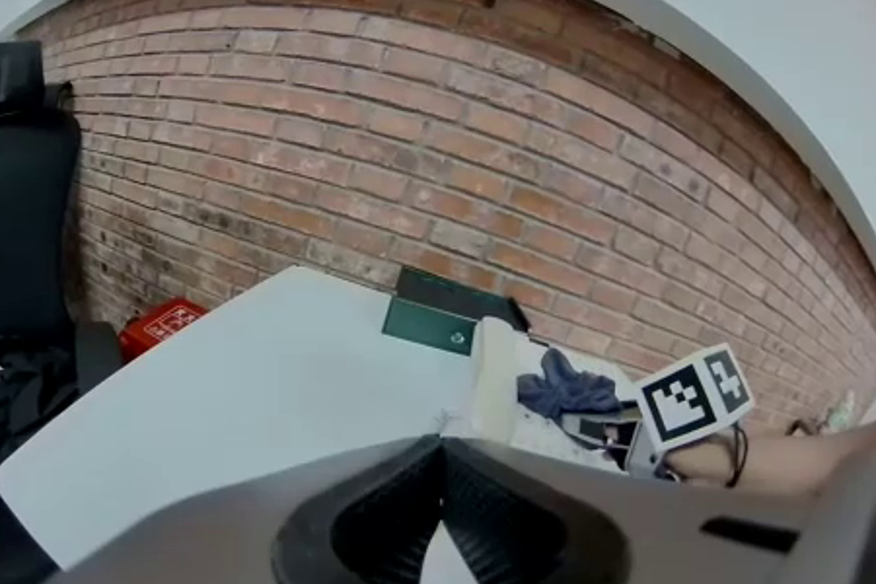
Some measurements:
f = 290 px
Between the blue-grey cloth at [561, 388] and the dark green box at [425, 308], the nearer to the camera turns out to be the blue-grey cloth.
